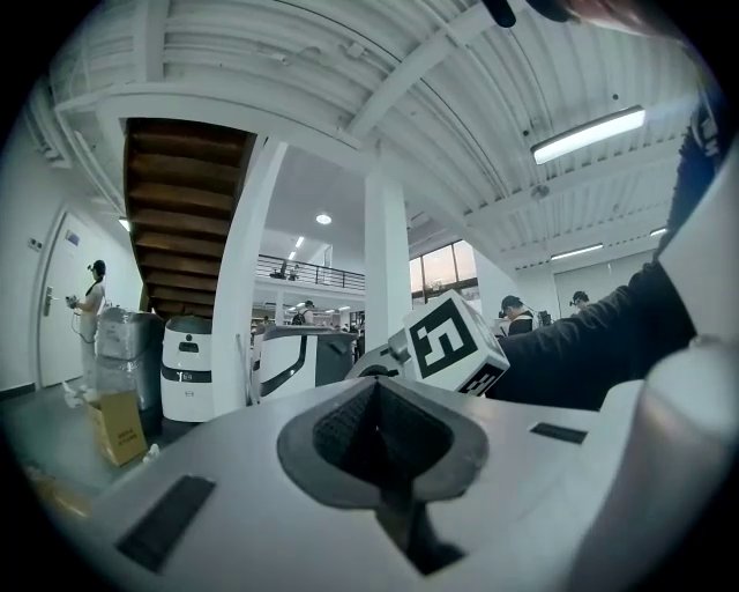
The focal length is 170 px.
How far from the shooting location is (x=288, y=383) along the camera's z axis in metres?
1.000

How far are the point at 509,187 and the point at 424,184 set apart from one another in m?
1.154

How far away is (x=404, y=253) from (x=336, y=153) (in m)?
0.964

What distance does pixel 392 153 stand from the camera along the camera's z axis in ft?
4.488

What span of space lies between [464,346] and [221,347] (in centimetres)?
98.8

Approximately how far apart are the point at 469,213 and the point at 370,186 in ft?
5.506

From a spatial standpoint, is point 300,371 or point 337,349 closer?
point 300,371

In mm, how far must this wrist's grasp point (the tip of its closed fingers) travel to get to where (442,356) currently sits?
46

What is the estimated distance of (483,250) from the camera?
288.4cm

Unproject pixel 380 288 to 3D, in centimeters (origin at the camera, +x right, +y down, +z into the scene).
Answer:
(3.6, -1.7, 108.3)

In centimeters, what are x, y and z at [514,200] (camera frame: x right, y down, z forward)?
(176.8, -114.8, 171.3)

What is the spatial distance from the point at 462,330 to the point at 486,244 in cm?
340.7

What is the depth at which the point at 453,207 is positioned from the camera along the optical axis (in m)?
2.020

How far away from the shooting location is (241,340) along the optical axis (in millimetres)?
897

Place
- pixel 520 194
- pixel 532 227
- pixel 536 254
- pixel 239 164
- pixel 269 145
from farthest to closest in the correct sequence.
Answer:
pixel 536 254 > pixel 532 227 > pixel 520 194 > pixel 239 164 > pixel 269 145

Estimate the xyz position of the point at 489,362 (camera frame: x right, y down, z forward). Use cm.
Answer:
(7.9, 4.9, 10.3)

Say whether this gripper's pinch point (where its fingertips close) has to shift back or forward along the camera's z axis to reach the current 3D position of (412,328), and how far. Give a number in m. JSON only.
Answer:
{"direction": "forward", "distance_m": 0.048}

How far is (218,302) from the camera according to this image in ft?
2.212

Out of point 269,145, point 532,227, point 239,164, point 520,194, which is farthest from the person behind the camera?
point 532,227

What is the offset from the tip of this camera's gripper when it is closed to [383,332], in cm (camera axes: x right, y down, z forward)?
(4.7, 18.9, 89.7)

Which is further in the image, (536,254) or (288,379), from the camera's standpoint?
(536,254)

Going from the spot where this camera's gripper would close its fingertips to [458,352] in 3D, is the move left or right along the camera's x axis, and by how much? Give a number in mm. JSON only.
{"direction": "right", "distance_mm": 53}

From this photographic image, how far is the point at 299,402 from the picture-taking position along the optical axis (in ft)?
0.242

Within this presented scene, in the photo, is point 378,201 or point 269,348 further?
point 378,201

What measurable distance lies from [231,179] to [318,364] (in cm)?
171.1

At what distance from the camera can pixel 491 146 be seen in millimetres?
1176

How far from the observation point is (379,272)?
110.8 cm
